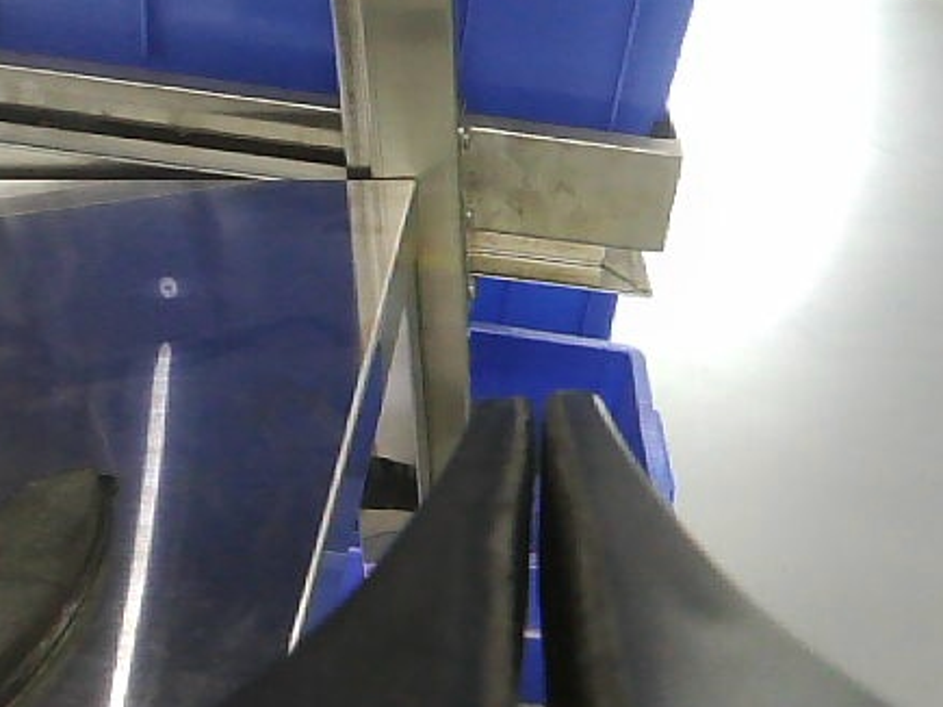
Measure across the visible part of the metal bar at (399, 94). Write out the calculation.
Real size: about 6.1 cm
Opposite edges: (343, 98), (456, 91)
Size in the image = sqrt((456 - 343)^2 + (98 - 91)^2) = 113 px
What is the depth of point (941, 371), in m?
2.146
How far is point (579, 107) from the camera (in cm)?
69.1
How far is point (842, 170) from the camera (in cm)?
299.5
